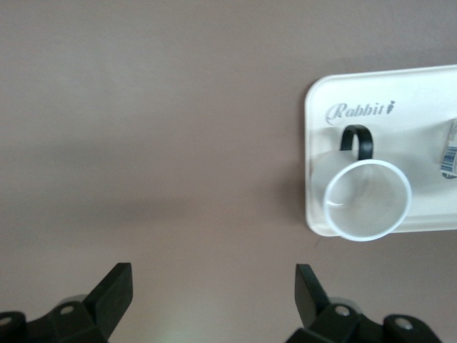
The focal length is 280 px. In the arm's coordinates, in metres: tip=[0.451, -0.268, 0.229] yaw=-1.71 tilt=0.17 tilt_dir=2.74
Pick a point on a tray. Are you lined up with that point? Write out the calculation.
Tray: at (407, 107)
Going straight down, the gripper lands at: (230, 177)
Gap right in the picture ≈ 0.228 m
Gap up in the picture ≈ 0.094 m
Picture right, in the arm's axes = (cos(yaw), sin(yaw)) = (cos(-1.71), sin(-1.71)) = (-0.139, -0.990)
Picture up, in the arm's axes = (-sin(yaw), cos(yaw)) = (0.990, -0.139)
Move = gap right × picture right + gap up × picture up = 0.228 × (-0.139, -0.990) + 0.094 × (0.990, -0.139) = (0.061, -0.239) m
Target = tip + move = (0.451, -0.268) + (0.061, -0.239) = (0.512, -0.507) m
Length of the move = √(0.061² + (-0.239)²) = 0.247 m
Lined up (within 0.02 m)? 0.247 ≥ 0.02, so no
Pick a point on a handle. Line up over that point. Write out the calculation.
Handle: at (365, 141)
Going straight down, the gripper lands at: (230, 177)
Gap right in the picture ≈ 0.148 m
Gap up in the picture ≈ 0.060 m
Picture right, in the arm's axes = (cos(yaw), sin(yaw)) = (cos(-1.71), sin(-1.71)) = (-0.139, -0.990)
Picture up, in the arm's axes = (-sin(yaw), cos(yaw)) = (0.990, -0.139)
Move = gap right × picture right + gap up × picture up = 0.148 × (-0.139, -0.990) + 0.060 × (0.990, -0.139) = (0.039, -0.155) m
Target = tip + move = (0.451, -0.268) + (0.039, -0.155) = (0.490, -0.423) m
Length of the move = √(0.039² + (-0.155)²) = 0.160 m
Lined up to begin with (within 0.02 m)? 0.160 ≥ 0.02, so no
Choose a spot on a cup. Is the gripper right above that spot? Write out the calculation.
Cup: at (362, 193)
Going straight down, the gripper lands at: (230, 177)
Gap right in the picture ≈ 0.183 m
Gap up in the picture ≈ -0.021 m
Picture right, in the arm's axes = (cos(yaw), sin(yaw)) = (cos(-1.71), sin(-1.71)) = (-0.139, -0.990)
Picture up, in the arm's axes = (-sin(yaw), cos(yaw)) = (0.990, -0.139)
Move = gap right × picture right + gap up × picture up = 0.183 × (-0.139, -0.990) + (-0.021) × (0.990, -0.139) = (-0.046, -0.178) m
Target = tip + move = (0.451, -0.268) + (-0.046, -0.178) = (0.405, -0.446) m
Length of the move = √((-0.046)² + (-0.178)²) = 0.184 m
Lined up (within 0.02 m)? 0.184 ≥ 0.02, so no
